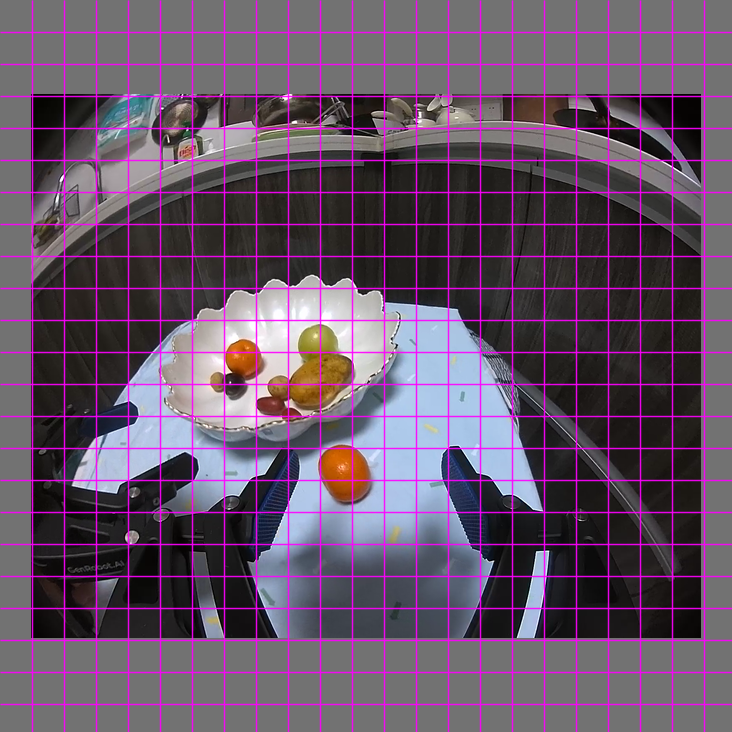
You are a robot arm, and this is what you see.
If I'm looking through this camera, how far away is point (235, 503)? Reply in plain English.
That's 7.1 cm.
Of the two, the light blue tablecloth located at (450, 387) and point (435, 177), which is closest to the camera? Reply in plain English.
The light blue tablecloth located at (450, 387), it seems.
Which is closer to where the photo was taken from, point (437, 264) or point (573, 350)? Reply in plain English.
Point (573, 350) is closest.
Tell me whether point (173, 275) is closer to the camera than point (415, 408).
No
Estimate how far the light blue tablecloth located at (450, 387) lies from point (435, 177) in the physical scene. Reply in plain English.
I get 38.1 cm.
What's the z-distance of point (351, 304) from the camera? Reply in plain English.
Roughly 34.5 cm.
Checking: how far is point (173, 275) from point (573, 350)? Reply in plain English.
71.6 cm or so.
